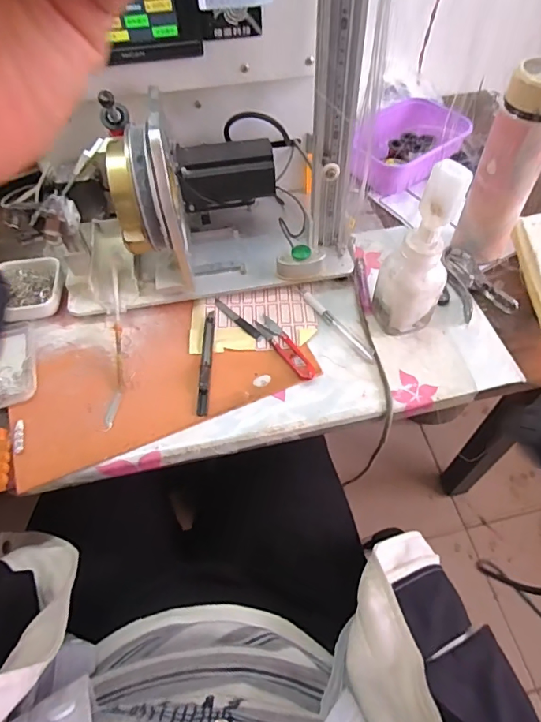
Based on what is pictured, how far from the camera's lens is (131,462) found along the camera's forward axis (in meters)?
0.46

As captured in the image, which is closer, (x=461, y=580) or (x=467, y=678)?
(x=467, y=678)

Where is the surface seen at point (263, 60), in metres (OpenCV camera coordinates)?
(-0.007, -0.313, 0.470)

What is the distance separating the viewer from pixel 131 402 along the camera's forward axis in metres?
0.49

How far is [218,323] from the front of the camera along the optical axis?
0.55 meters

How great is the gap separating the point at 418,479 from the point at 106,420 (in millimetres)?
860

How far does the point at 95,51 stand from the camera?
13.5 cm

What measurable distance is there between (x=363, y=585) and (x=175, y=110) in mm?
545

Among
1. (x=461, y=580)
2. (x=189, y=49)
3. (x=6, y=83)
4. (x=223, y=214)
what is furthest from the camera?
(x=461, y=580)

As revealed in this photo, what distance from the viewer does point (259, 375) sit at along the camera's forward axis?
1.675 ft

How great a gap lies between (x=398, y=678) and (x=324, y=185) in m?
0.45

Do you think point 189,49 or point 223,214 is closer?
point 189,49

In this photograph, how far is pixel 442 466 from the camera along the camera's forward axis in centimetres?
111.1

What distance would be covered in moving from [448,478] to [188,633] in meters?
0.86

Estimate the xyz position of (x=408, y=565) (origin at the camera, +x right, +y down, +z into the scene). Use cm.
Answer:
(13.8, 20.2, 46.4)

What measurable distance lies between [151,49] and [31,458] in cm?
41.9

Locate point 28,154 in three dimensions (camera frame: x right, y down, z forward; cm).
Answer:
(-7.0, -6.0, 13.3)

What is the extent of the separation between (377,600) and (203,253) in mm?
428

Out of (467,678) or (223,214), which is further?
(223,214)

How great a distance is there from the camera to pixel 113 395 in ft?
1.63

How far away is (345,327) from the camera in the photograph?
53.3cm

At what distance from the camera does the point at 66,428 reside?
18.74 inches

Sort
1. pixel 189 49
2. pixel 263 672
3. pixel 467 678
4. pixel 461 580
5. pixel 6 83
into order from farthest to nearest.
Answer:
pixel 461 580
pixel 189 49
pixel 467 678
pixel 263 672
pixel 6 83
